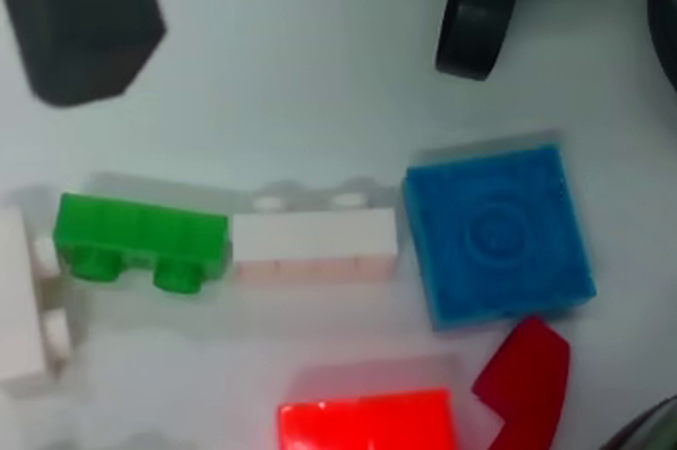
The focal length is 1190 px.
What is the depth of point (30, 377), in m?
0.217
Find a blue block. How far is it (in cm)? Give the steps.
Pixel: (498, 241)
Edges: (479, 158), (516, 316)
Size in pixels = √((516 − 479)² + (316 − 158)²) = 162 px
Physical size ≈ 3.2 cm
Depth = focal length × physical size ÷ size in pixels = 1190 × 3.2 ÷ 162 = 23.5 cm
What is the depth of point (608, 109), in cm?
25.7
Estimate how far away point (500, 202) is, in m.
0.237
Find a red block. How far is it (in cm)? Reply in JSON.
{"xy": [379, 449], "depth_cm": 21.5}
